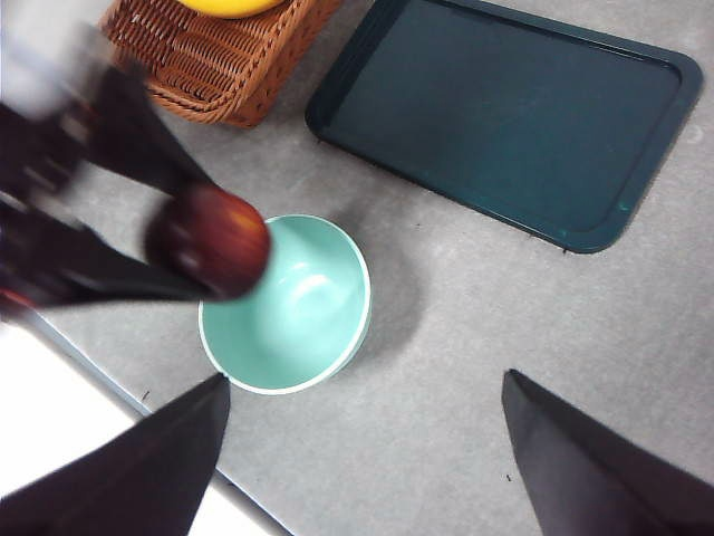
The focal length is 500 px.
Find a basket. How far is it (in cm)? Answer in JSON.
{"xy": [213, 61], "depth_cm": 47.6}
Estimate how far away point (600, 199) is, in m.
0.341
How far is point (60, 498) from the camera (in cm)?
7.2
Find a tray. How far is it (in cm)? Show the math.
Position in the image: (508, 117)
Endpoints: (355, 31), (659, 168)
Span in the image = √((659 - 355)² + (168 - 31)²) = 333 px
Actual span ≈ 27.1 cm
Depth = focal length · actual span / span in the image = 500 · 27.1 / 333 = 40.7 cm
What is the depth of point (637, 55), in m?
0.365
